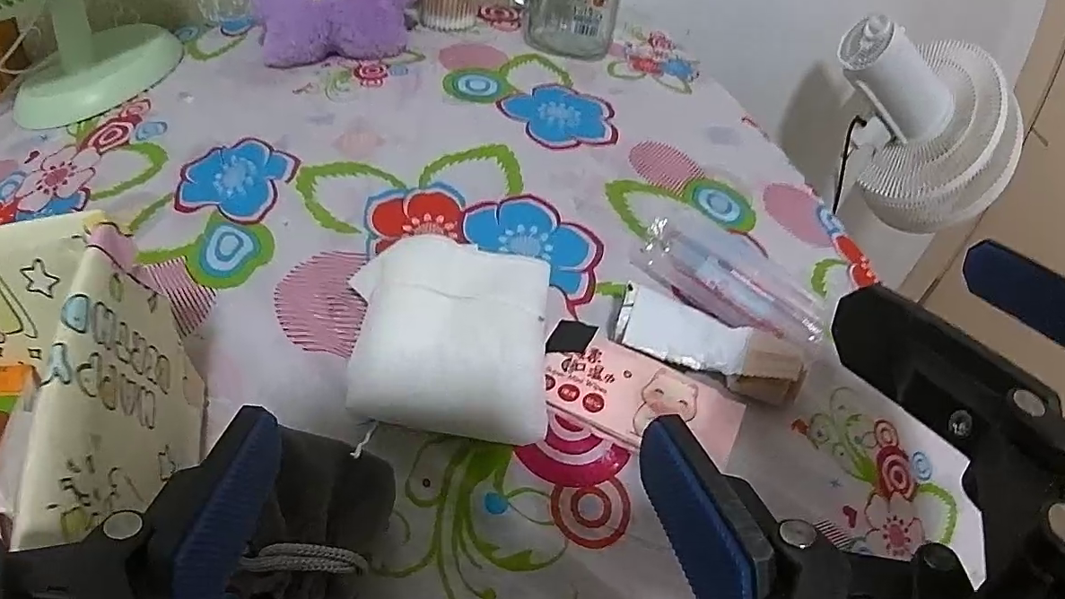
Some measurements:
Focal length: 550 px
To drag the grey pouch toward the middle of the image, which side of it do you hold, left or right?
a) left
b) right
b
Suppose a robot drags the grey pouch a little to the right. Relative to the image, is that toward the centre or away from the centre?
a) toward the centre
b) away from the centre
a
